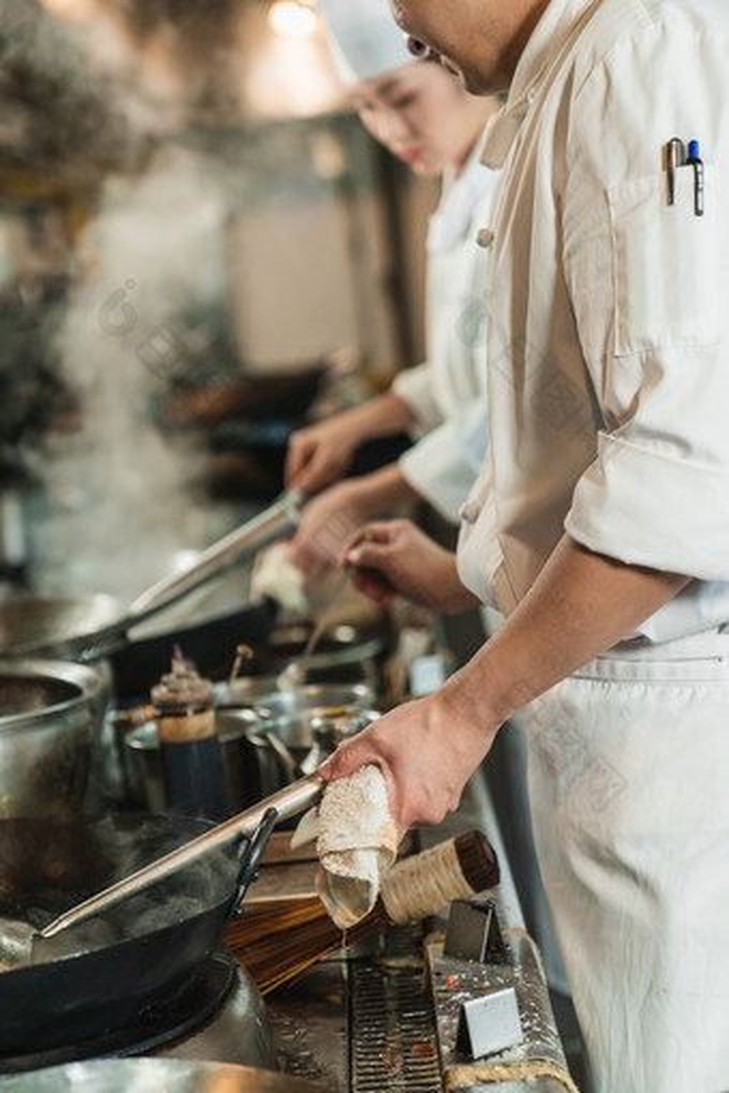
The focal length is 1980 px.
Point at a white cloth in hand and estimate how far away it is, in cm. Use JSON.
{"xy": [350, 845], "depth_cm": 159.3}
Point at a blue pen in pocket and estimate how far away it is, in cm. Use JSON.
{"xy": [695, 176], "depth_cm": 159.6}
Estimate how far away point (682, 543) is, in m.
1.594
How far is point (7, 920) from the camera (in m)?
1.702
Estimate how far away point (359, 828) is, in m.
1.588
